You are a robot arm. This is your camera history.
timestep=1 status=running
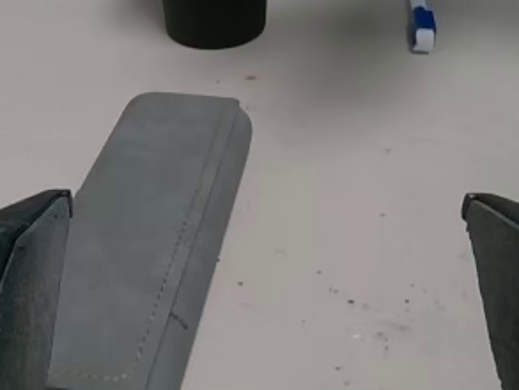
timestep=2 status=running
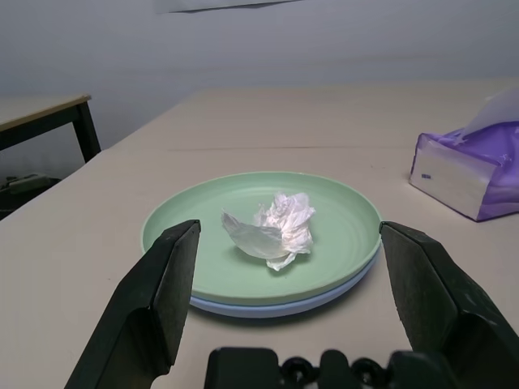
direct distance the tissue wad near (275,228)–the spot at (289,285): 1.5 inches
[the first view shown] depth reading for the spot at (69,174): 11.9 inches
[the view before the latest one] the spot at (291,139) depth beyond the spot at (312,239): 2.0 inches
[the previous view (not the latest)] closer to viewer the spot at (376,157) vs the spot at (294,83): the spot at (376,157)
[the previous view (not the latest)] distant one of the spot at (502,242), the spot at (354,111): the spot at (354,111)
